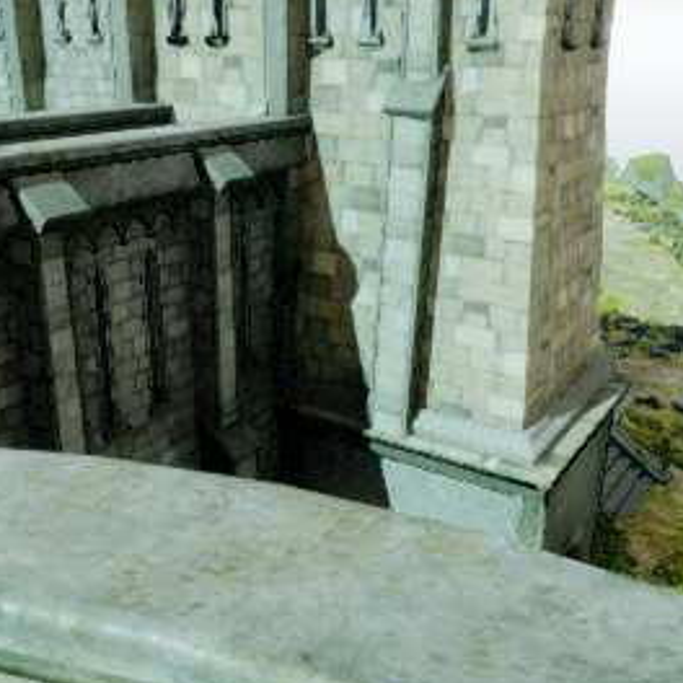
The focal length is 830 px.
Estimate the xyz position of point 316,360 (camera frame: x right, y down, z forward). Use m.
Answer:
(-0.49, 0.37, 15.49)

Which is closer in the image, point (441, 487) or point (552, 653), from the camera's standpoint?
point (552, 653)

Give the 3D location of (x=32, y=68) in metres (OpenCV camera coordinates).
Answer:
(-6.60, -5.80, 17.44)

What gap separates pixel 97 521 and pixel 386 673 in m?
1.07

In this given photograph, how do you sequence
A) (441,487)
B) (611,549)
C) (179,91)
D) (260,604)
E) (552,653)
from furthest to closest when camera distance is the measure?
1. (611,549)
2. (179,91)
3. (441,487)
4. (260,604)
5. (552,653)

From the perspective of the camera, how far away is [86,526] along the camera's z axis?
2.51m

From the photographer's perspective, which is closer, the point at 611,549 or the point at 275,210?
the point at 275,210

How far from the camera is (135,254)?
11893 mm

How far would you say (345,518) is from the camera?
2580 millimetres

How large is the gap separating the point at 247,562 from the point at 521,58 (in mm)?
11416

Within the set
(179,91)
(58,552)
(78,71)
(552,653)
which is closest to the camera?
(552,653)

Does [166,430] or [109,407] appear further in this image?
[166,430]

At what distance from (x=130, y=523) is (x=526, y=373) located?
1143cm

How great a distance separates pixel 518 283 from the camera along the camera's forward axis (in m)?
13.1

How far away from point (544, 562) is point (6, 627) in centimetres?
150

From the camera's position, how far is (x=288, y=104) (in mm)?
14005

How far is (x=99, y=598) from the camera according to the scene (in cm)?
219

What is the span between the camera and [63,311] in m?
10.4

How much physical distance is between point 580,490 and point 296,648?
49.6 ft

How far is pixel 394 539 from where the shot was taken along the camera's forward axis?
8.14ft

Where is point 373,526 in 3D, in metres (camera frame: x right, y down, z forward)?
(0.10, 0.57, 2.54)

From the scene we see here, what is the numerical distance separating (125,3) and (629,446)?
17.6 meters

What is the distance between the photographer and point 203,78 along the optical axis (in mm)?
15469
